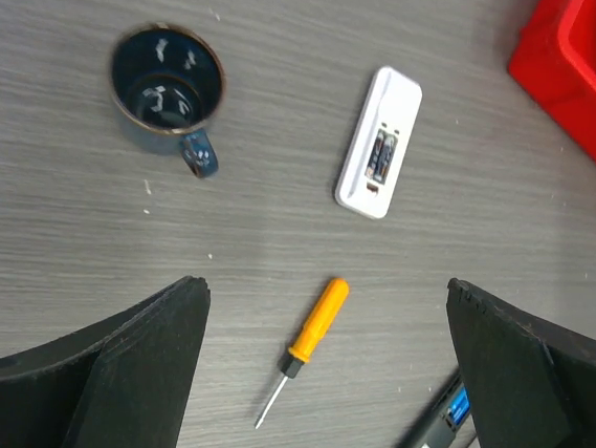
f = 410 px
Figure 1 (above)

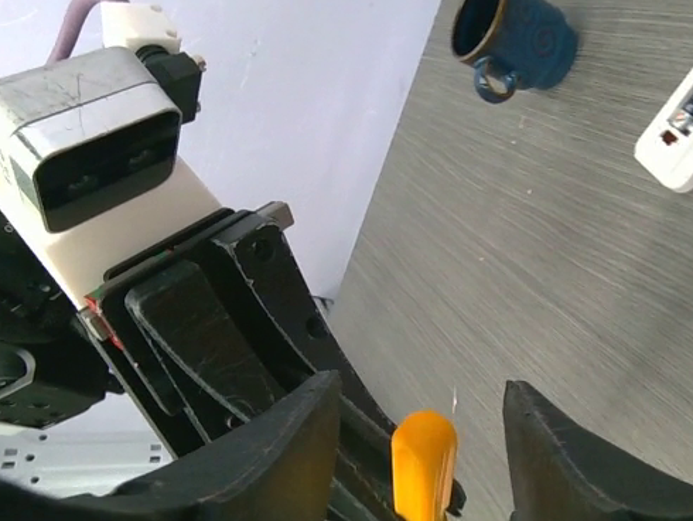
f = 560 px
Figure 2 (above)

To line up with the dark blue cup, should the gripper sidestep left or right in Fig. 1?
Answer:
Left.
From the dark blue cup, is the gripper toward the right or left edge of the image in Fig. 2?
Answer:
Left.
